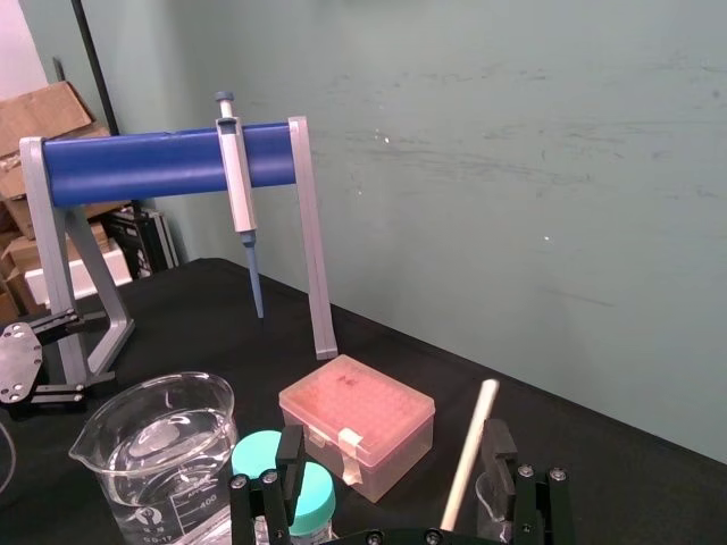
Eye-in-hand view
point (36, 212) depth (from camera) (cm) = 46
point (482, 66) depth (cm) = 67
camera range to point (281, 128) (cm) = 50
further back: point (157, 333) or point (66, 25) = point (66, 25)
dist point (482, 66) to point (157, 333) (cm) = 62
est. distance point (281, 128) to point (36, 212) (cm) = 27
